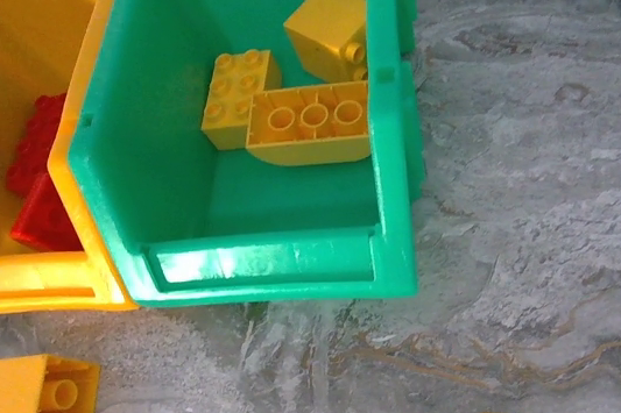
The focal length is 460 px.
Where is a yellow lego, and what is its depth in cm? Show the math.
Position in the image: (252, 72)
Edges: (231, 149), (252, 50)
Size in the image = sqrt((252 - 231)^2 + (149 - 50)^2) = 101 px
True size ≈ 5.4 cm
Distance = focal length * true size / size in the image = 460 * 5.4 / 101 = 24.6 cm
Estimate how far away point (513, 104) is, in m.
0.218
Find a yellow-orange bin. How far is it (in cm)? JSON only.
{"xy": [36, 29], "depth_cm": 26.2}
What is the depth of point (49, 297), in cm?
20.2
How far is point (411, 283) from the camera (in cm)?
16.5
